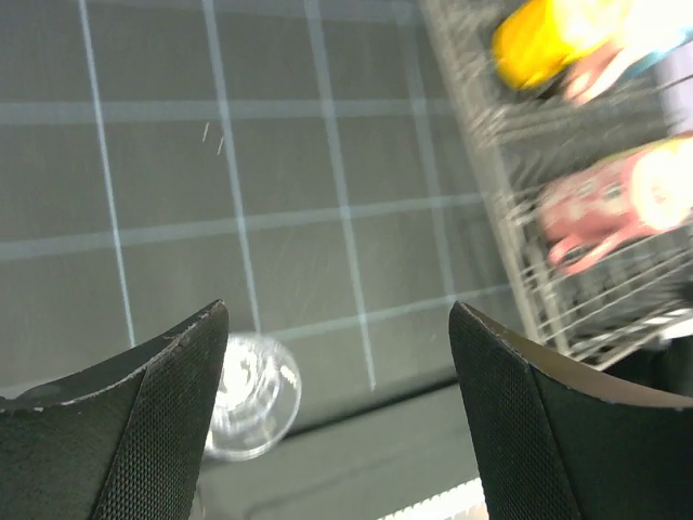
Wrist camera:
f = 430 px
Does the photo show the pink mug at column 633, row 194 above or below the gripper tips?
above
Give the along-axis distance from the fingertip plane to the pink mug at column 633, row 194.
22.4 cm
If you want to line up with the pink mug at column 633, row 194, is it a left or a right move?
right
